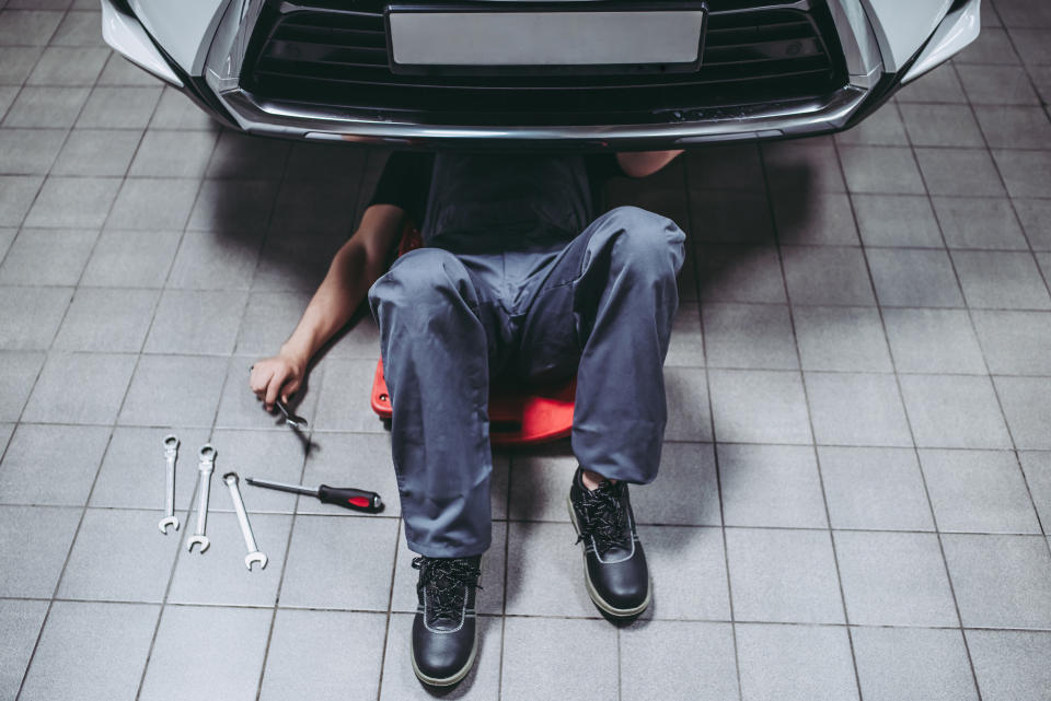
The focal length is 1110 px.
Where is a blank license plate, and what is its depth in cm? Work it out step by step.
Position in the image: (546, 37)
Opposite edges: (391, 39), (702, 35)
Span in pixels = √((702 − 391)² + (39 − 35)²) = 311 px
Physical span ≈ 49.1 cm
Depth = focal length × physical span ÷ span in pixels = 1110 × 49.1 ÷ 311 = 175.2 cm
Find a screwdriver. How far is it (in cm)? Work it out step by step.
Position in the image: (330, 494)
Opposite edges: (244, 480), (382, 504)
Span in pixels = √((382 − 244)² + (504 − 480)²) = 140 px
Physical span ≈ 24.8 cm
Depth = focal length × physical span ÷ span in pixels = 1110 × 24.8 ÷ 140 = 196.6 cm
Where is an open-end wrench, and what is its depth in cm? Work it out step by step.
Position in the image: (203, 498)
Opposite edges: (197, 551), (208, 444)
Span in pixels = √((208 − 197)² + (551 − 444)²) = 108 px
Physical span ≈ 19.5 cm
Depth = focal length × physical span ÷ span in pixels = 1110 × 19.5 ÷ 108 = 200.4 cm
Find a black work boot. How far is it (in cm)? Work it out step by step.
Position in the image: (610, 547)
Opposite edges: (582, 468), (628, 617)
Span in pixels = √((628 − 582)² + (617 − 468)²) = 156 px
Physical span ≈ 26.4 cm
Depth = focal length × physical span ÷ span in pixels = 1110 × 26.4 ÷ 156 = 187.8 cm
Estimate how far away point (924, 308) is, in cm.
225.7
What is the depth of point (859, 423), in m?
2.091
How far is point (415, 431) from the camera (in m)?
1.712
